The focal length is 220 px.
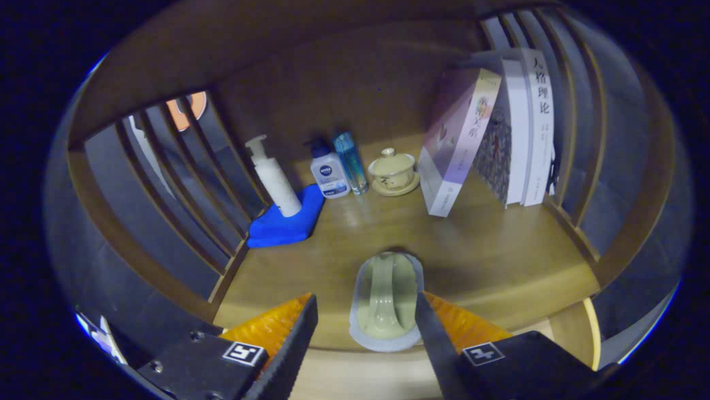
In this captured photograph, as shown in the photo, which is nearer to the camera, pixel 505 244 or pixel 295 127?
pixel 505 244

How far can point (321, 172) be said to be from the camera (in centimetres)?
41.3

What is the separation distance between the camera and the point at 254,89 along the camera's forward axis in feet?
1.105

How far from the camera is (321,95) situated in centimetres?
34.4

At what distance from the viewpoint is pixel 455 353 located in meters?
0.063

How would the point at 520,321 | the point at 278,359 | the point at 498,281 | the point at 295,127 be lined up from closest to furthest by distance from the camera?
the point at 278,359 < the point at 520,321 < the point at 498,281 < the point at 295,127

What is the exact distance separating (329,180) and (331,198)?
0.048 m

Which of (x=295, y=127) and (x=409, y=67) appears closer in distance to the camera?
(x=409, y=67)

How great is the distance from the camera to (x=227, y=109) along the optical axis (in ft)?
1.192

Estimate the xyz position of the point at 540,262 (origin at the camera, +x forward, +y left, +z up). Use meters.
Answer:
(0.165, -0.203, -0.077)

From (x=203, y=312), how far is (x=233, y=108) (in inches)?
16.93

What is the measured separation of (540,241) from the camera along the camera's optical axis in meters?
0.189

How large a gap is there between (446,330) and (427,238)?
0.626ft

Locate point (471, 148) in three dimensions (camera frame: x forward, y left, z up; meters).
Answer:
(0.213, -0.128, 0.068)

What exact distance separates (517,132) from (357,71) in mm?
270

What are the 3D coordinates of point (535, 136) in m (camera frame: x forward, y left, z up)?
(0.176, -0.205, 0.089)

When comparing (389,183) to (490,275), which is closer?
(490,275)

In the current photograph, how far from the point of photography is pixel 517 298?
14.4 centimetres

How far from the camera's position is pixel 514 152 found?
209mm

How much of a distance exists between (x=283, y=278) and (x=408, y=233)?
0.629 ft

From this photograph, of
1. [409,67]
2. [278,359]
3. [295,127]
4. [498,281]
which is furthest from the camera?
[295,127]

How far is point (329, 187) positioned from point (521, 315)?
39.2 centimetres

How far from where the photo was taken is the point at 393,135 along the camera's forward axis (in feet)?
1.260
